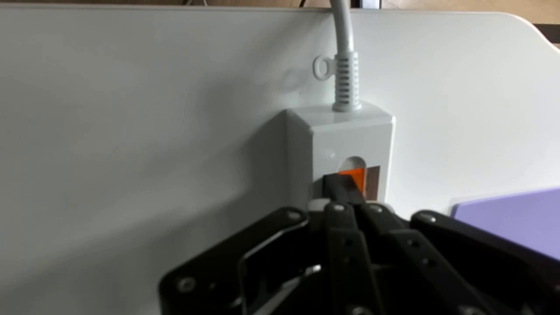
More than 32 centimeters between the camera and the spot at (116, 235)? Reply YES or NO. NO
Tell me the distance from the camera to the spot at (204, 225). Measure in cm. Round it. around 21 centimeters
what depth is the spot at (456, 296) at
Measure in cm. Round it. around 7 centimeters
How far is the spot at (204, 225) located from the spot at (116, 235)? Measure in cm. Round it. around 5 centimeters
How far is it from the spot at (296, 177) over to the spot at (404, 74)? Measure in cm. Round it. around 9 centimeters
is the camera less than 42 centimeters away from the spot at (404, 74)
Reply YES or NO. YES
Distance of the spot at (378, 68) from the lens? Measure in cm. Round it. around 19 centimeters
In this image, is the spot at (86, 299) over 9 centimeters away from the camera? Reply YES or NO. YES
